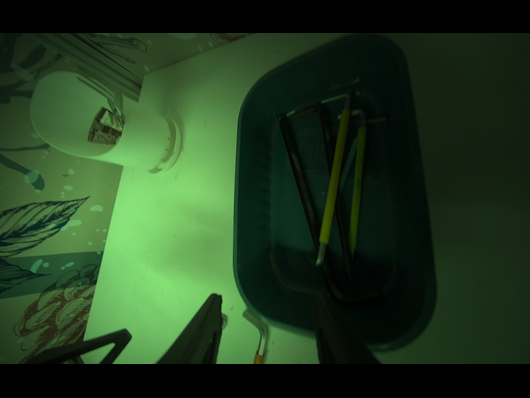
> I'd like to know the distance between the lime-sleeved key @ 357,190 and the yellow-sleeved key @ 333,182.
Approx. 2.5 centimetres
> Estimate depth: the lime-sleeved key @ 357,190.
Approx. 20.0 centimetres
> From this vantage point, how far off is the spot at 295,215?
Approx. 23.7 centimetres
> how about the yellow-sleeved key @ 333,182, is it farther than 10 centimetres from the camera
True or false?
True
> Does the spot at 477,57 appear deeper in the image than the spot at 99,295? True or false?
False
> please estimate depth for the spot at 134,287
Approx. 38.1 centimetres
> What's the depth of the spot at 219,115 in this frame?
Approx. 33.6 centimetres
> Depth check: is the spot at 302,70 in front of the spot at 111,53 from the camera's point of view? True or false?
True
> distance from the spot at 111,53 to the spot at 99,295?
Approx. 55.0 centimetres
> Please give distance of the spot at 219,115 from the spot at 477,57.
Approx. 32.6 centimetres
